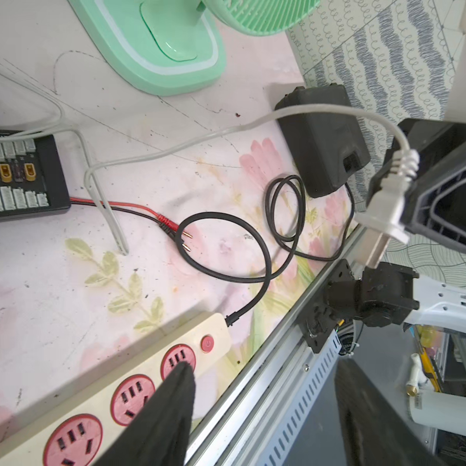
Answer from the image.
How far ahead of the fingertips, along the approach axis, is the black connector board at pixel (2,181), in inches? 5.5
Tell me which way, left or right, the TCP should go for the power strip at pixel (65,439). left
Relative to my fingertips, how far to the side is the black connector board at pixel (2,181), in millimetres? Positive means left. +210
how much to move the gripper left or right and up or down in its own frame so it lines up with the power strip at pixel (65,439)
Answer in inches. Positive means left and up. [+5.9, -5.2]
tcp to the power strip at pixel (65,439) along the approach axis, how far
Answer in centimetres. 4.5
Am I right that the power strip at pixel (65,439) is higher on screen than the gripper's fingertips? no
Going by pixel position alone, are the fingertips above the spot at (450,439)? yes
